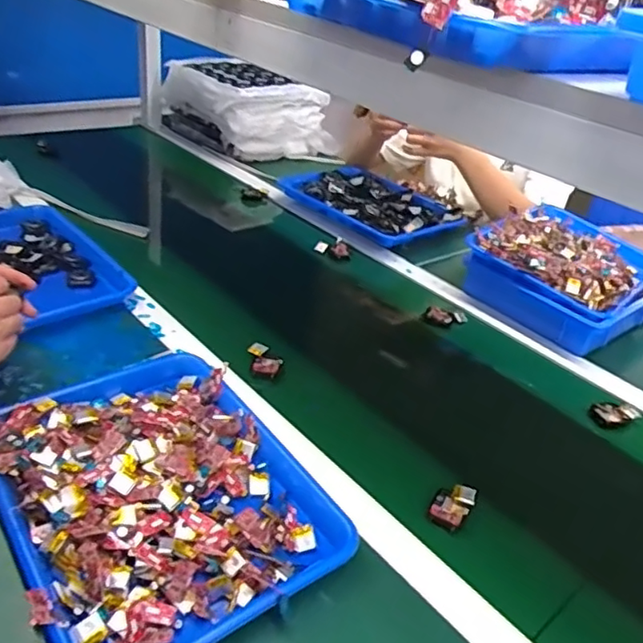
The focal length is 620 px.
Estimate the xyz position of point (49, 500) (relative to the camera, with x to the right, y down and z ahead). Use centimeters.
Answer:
(-23.0, 15.2, 52.8)

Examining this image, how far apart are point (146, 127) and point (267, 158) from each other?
393 mm

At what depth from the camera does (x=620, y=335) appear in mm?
927

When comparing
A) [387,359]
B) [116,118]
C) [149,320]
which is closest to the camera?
[149,320]

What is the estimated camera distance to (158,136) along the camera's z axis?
155.2cm

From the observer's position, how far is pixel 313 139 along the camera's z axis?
1447mm

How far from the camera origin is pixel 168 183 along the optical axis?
154.6cm

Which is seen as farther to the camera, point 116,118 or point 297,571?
point 116,118

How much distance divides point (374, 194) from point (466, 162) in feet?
0.653

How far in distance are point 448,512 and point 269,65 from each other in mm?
449

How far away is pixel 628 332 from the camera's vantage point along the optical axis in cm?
94.1

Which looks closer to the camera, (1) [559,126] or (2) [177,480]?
(1) [559,126]

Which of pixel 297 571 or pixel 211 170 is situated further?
pixel 211 170

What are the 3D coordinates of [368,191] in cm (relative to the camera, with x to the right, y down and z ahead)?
(9.4, -25.7, 121.4)

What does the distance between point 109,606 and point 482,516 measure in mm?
348

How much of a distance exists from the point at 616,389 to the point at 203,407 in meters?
0.554

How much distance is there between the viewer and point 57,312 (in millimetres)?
766

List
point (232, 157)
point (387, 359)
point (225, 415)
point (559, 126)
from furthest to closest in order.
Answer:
1. point (387, 359)
2. point (232, 157)
3. point (225, 415)
4. point (559, 126)

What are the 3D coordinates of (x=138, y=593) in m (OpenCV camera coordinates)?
(-0.143, 0.213, 0.489)

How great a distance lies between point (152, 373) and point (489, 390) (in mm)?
993

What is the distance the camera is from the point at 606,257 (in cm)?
103.2

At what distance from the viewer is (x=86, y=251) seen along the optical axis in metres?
0.959

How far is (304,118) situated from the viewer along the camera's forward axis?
139.5 centimetres
